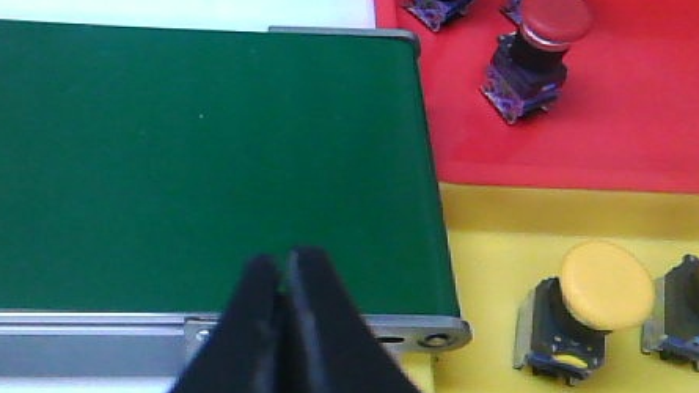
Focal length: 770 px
Holding the camera still, in which sideways direction must the red tray at (674, 96) be moved to be centred in the image?
(1) right
(2) left
-> 2
Taking the red tray at (674, 96) as the reference, is the yellow button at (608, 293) closer or farther from the camera's point of view?
(1) farther
(2) closer
-> 2
On the screen, to get to the red tray at (674, 96), which vertical direction does the yellow button need to take?
(1) down
(2) up
-> 2
gripper close to the yellow button: should it move right or left to back off?
(1) right
(2) left
-> 2
